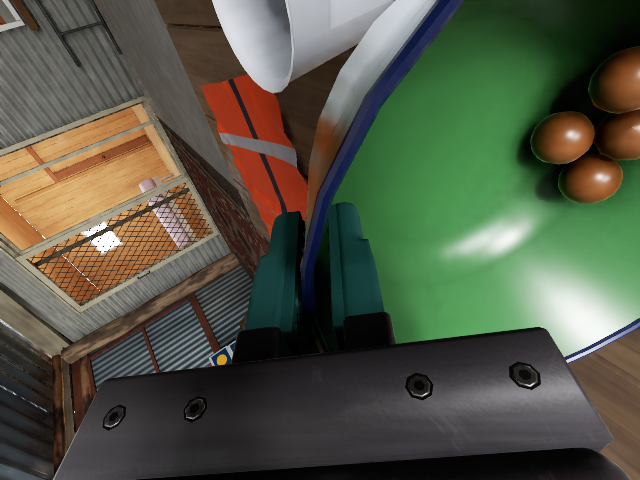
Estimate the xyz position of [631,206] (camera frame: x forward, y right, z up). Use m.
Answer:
(0.161, 0.155, 0.017)

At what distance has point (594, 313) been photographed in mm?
166

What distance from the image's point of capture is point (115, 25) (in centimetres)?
232.5

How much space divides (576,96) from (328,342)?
0.167 m

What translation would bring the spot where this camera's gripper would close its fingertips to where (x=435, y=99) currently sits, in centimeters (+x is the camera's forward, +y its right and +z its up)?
(1.3, 5.0, 6.5)

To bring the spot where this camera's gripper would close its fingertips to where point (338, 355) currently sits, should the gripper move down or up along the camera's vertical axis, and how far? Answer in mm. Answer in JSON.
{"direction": "down", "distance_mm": 22}

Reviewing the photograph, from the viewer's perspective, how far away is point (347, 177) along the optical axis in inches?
6.20

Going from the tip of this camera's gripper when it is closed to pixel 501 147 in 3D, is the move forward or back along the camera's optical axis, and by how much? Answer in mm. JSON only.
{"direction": "forward", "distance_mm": 38}

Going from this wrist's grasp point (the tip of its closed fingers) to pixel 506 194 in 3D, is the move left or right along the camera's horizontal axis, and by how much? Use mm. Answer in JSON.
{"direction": "right", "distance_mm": 109}

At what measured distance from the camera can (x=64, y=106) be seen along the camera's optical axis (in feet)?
9.376

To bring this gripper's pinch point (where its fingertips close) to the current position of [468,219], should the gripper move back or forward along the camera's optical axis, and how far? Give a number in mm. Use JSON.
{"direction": "forward", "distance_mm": 65}

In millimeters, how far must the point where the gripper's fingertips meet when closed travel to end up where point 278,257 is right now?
34

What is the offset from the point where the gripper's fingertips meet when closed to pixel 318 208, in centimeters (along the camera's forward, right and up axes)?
(-6.1, -0.2, 0.9)

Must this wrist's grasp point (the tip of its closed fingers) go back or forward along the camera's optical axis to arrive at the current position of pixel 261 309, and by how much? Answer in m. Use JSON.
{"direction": "back", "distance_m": 0.044}

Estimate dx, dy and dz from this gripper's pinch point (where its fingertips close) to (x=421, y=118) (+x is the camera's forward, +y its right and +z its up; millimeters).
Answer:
(17, 45, 58)

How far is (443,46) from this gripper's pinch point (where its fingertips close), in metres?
0.094

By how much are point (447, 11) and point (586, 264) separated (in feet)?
0.590

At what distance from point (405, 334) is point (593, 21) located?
0.156 metres

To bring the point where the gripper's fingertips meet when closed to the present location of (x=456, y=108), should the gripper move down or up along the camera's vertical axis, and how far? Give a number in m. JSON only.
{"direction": "up", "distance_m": 0.063}

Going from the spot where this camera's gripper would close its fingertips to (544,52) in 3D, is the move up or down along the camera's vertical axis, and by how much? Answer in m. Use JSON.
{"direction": "up", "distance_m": 0.085}
